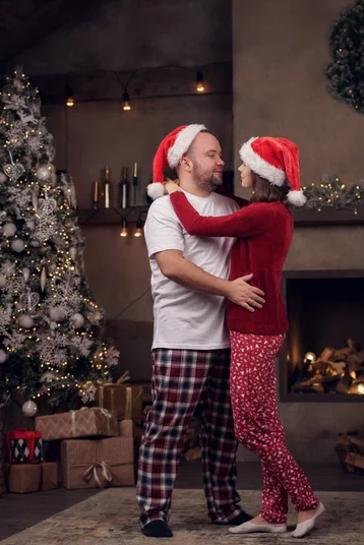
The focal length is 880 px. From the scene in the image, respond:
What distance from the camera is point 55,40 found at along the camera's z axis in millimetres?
7216

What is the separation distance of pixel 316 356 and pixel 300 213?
45.4 inches

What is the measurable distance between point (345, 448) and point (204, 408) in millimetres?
1915

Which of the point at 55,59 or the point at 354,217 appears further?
the point at 55,59

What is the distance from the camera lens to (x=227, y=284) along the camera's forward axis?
3415mm

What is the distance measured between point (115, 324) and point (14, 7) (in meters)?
2.53

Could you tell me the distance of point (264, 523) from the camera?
355 centimetres

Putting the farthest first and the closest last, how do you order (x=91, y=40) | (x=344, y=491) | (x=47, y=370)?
(x=91, y=40) → (x=47, y=370) → (x=344, y=491)

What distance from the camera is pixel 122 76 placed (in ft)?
23.1

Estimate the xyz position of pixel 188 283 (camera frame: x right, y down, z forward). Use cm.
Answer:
(3, 4, 344)

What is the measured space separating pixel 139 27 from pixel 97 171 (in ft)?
3.99

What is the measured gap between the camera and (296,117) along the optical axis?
19.1 ft

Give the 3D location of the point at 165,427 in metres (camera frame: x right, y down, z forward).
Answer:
(-0.07, 0.62, 3.52)

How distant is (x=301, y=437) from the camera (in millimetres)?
5669

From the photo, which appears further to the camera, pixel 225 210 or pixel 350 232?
pixel 350 232

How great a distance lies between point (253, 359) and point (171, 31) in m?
4.31

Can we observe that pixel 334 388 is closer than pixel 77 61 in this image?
Yes

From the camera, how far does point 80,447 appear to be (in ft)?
16.1

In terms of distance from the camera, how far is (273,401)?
3.48 meters

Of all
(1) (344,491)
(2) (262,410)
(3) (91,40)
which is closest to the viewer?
(2) (262,410)

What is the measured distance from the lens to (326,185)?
5.69m

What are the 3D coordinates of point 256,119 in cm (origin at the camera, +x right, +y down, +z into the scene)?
(50, -103, 588)

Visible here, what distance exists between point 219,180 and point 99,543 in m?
1.54
